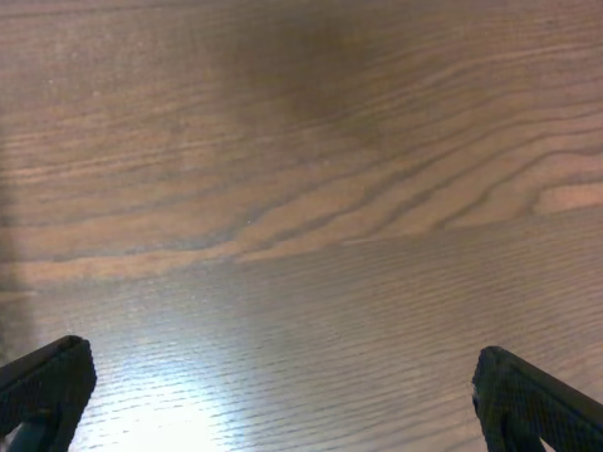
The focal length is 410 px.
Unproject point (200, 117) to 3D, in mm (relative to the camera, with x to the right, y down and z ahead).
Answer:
(-73, -78, 288)

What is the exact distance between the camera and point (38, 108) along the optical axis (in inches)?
10.91

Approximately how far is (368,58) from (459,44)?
70mm

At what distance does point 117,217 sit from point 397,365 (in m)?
0.225

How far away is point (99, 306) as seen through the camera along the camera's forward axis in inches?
10.88

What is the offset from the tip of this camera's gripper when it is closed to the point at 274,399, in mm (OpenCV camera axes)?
(-14, 88, 191)

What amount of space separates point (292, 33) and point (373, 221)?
150 mm

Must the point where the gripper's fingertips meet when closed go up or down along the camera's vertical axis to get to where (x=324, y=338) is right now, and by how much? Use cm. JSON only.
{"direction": "down", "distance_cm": 4.5}

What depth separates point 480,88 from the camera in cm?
31.0

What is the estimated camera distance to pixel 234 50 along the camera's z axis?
0.960 ft

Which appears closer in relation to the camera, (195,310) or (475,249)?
(195,310)

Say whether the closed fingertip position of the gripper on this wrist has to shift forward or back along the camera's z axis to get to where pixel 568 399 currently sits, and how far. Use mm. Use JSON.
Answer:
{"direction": "back", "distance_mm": 23}

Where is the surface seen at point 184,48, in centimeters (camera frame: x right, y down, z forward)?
(-8.5, -12.8, 28.9)

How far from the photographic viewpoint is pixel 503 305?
0.305m

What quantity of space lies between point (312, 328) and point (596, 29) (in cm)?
31.4

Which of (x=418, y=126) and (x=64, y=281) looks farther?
(x=418, y=126)

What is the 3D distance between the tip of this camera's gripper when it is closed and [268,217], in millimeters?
201

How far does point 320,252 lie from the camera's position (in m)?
0.293

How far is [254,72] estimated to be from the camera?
0.963 feet

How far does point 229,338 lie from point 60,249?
0.437ft

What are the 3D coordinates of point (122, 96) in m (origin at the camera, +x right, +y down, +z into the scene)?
(-0.128, -0.093, 0.283)

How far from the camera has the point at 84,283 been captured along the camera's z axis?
0.276 meters

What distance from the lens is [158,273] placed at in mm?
281

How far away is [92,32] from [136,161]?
9.9 centimetres

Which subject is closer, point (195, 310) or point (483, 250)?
point (195, 310)
